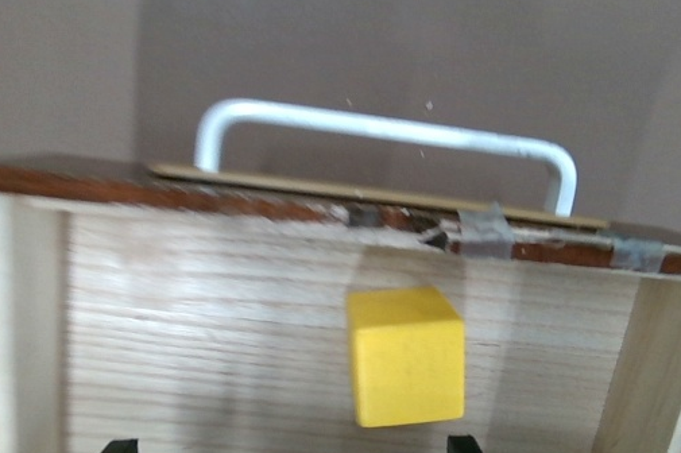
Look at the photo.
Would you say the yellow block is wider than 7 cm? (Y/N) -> N
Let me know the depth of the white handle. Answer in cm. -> about 21.0 cm
